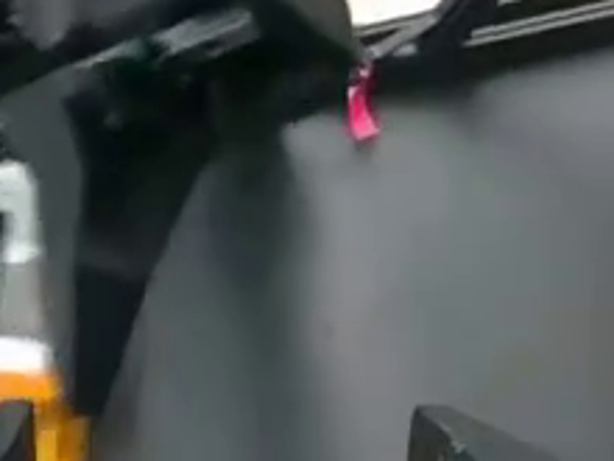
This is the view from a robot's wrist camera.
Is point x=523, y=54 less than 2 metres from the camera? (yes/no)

Yes

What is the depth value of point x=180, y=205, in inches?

9.2

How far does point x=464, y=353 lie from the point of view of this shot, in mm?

437

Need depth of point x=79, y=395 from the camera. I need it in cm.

20.4

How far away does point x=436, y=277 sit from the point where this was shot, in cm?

48.1

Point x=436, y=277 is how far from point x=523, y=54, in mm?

237

